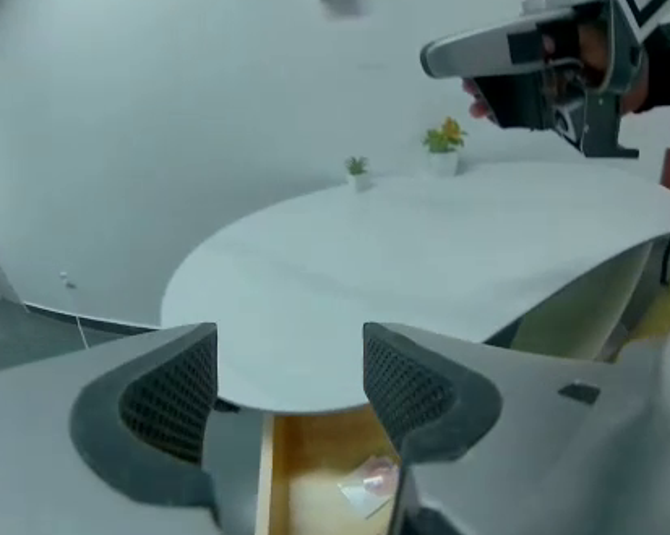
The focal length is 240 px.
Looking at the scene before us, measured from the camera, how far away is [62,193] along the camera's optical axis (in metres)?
0.69

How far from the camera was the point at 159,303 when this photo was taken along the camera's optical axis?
106.3 centimetres

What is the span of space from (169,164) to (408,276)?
81.5 centimetres

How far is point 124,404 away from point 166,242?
103.4cm

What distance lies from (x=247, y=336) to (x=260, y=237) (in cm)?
26.2

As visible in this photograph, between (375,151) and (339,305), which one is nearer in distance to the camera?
(339,305)

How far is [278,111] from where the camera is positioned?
0.59 meters

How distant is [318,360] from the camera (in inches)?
10.20

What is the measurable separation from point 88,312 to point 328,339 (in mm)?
1857

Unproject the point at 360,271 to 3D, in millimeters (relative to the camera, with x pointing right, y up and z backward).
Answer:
(38, -6, -370)

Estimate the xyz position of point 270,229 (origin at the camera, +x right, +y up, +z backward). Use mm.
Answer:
(-143, 82, -526)

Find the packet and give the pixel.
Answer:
[365,490]

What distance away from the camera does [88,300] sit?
110.8cm

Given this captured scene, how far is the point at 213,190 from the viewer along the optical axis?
727 millimetres

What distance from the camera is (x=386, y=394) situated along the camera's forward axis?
0.09 meters

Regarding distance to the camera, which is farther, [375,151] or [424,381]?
[375,151]

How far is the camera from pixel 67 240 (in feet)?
2.78

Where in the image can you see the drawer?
(271,493)

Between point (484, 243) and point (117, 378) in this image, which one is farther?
point (484, 243)
